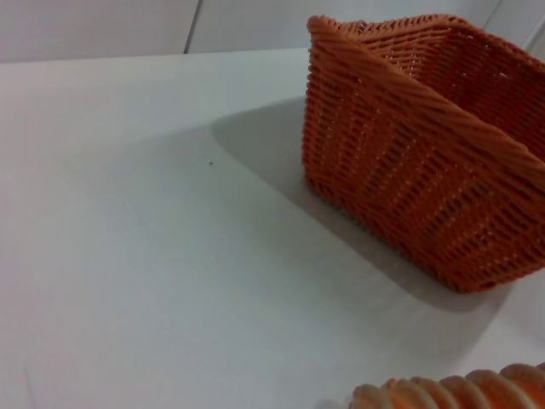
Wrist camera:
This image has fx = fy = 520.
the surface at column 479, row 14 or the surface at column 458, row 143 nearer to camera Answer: Depth-wise, of the surface at column 479, row 14 and the surface at column 458, row 143, the nearer is the surface at column 458, row 143.
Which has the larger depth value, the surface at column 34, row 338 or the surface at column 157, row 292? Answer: Comparing the surface at column 157, row 292 and the surface at column 34, row 338, the more distant object is the surface at column 157, row 292.
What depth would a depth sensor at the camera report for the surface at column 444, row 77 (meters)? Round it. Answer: The depth of the surface at column 444, row 77 is 0.47 m.
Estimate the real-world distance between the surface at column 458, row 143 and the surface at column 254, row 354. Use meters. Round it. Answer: In the real scene, the surface at column 458, row 143 and the surface at column 254, row 354 are separated by 0.14 m, point to point.
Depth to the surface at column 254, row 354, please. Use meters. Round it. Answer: The z-distance from the camera to the surface at column 254, row 354 is 0.22 m.
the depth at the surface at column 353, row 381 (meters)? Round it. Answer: The surface at column 353, row 381 lies at roughly 0.23 m from the camera.
